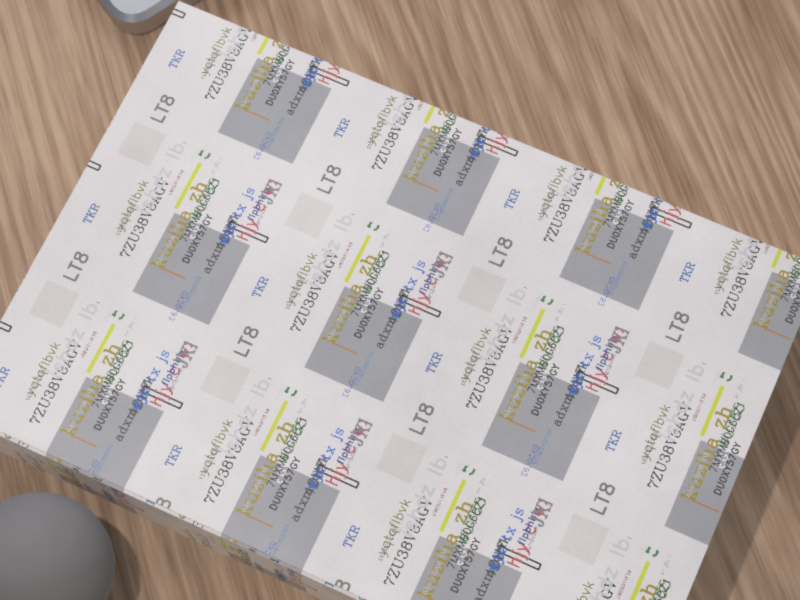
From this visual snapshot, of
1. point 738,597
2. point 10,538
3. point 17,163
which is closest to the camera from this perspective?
point 10,538

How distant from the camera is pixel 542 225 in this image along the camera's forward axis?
0.566 metres

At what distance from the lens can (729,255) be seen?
0.562 metres

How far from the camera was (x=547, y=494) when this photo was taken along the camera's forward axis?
1.767 ft

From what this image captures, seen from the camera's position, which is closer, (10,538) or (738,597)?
(10,538)

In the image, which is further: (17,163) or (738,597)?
(17,163)

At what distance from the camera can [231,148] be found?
57.5 centimetres

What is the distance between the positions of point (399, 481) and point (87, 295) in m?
0.108

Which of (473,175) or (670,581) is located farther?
(473,175)

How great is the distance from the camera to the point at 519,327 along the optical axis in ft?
1.821

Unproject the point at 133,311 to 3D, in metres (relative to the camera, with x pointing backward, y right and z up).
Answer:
(-0.558, -0.078, -0.003)

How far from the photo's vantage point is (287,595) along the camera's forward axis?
560 millimetres

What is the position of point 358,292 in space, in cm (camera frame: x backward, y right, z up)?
(-55.9, -1.2, 0.2)

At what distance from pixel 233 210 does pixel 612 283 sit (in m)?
0.115

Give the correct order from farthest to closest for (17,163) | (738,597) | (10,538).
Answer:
(17,163)
(738,597)
(10,538)

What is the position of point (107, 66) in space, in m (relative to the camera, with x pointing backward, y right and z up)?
(-0.618, -0.095, 0.076)

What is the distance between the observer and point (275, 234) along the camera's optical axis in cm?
56.6

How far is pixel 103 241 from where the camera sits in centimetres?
56.6

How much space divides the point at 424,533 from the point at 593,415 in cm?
5.9

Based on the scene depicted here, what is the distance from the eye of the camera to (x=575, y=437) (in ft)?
1.785

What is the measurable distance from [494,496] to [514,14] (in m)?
0.171

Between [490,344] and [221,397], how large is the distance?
0.079 meters

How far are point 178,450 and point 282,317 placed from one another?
49 millimetres
